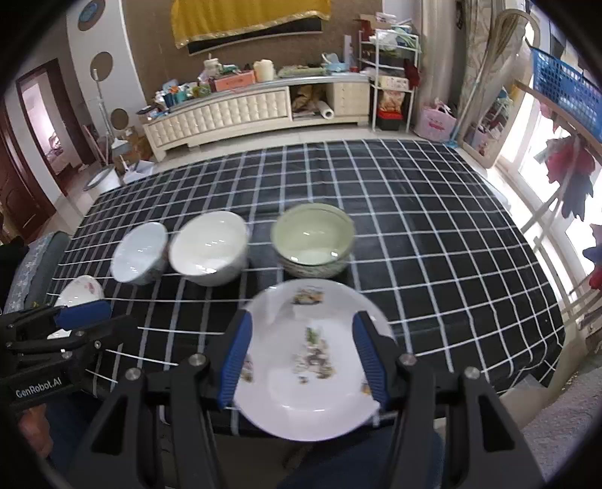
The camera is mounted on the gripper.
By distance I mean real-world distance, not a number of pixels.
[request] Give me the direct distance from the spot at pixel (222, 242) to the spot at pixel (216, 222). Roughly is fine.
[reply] 3 centimetres.
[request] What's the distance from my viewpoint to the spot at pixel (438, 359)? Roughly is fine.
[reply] 21 centimetres.
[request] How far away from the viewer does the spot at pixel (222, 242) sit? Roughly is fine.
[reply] 32 centimetres.
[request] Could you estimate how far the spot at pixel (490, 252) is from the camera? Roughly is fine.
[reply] 29 centimetres.
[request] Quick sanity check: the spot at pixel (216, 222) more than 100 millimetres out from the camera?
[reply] Yes.
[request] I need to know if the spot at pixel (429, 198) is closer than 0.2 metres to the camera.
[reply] No.
